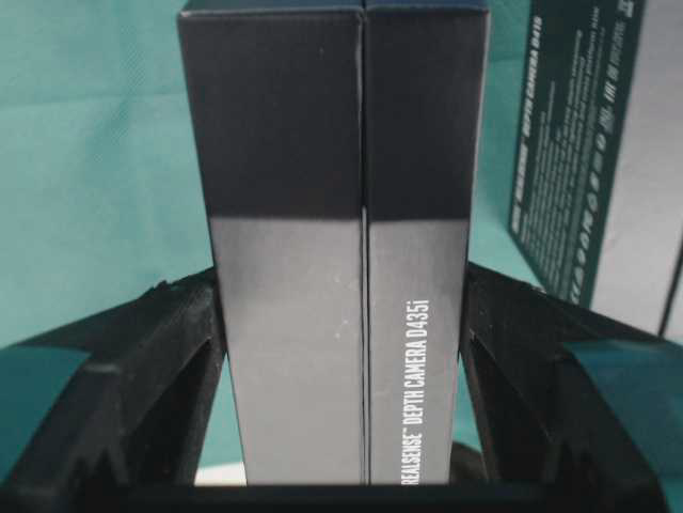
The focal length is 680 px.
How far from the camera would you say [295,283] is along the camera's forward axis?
0.475ft

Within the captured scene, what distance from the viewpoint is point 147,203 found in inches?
12.37

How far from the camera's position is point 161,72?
0.928 ft

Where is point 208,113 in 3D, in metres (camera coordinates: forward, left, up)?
(0.124, 0.022, 0.025)

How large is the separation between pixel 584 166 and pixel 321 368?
15.3 cm

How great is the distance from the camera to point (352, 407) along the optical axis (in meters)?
0.16

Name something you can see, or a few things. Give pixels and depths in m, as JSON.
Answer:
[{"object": "black rectangular cardboard box", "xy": [342, 246], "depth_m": 0.140}]

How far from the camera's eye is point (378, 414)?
164 mm

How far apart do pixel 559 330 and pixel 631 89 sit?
0.14 metres

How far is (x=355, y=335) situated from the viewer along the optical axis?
5.99 inches

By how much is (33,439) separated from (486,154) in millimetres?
272

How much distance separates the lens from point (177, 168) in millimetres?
307

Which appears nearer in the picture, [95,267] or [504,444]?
[504,444]

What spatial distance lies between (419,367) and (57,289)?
0.765 ft

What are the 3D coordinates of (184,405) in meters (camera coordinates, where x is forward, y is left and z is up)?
(0.140, 0.030, -0.032)

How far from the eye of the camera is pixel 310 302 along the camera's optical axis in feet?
0.48

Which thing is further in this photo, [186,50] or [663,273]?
[663,273]

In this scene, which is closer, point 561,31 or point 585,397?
point 585,397
